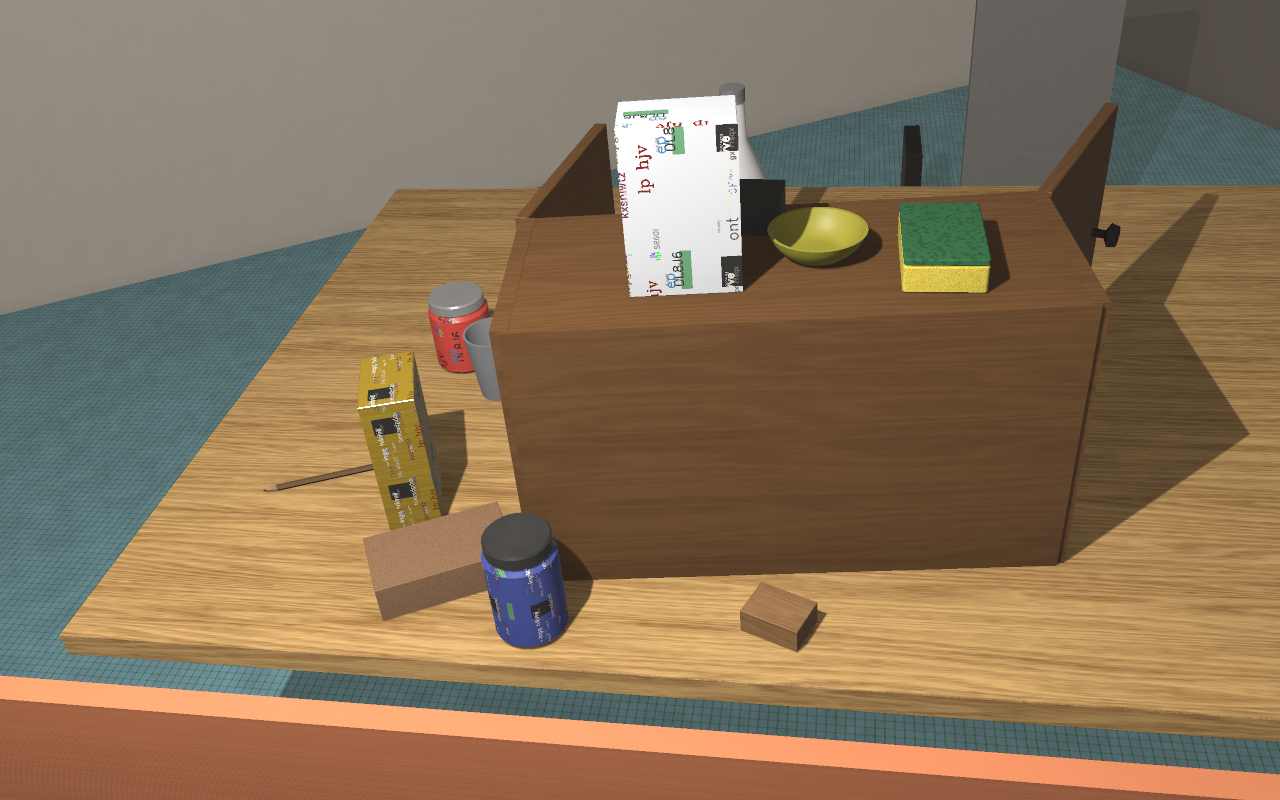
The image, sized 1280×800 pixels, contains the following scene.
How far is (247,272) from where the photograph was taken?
364.5cm

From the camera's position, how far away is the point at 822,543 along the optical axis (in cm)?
108.5

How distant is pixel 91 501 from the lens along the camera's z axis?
2732 millimetres

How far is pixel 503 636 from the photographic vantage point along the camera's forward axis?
105.5cm

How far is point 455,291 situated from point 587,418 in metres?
0.472

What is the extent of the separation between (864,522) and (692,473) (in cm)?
17.0

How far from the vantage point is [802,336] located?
953mm

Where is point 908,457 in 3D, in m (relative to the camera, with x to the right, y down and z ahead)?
(0.239, 0.051, 1.022)

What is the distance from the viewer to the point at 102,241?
3.542m

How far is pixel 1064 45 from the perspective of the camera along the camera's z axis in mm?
2744

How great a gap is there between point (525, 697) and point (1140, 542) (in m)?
1.313

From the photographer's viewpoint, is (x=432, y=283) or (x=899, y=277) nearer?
(x=899, y=277)

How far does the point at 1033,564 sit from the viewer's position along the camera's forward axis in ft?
3.577

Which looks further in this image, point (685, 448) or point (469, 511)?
point (469, 511)

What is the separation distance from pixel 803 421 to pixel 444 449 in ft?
1.589

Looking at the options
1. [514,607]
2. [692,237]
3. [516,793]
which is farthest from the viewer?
[514,607]

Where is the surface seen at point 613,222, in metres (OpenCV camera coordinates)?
(-0.026, -0.173, 1.118)
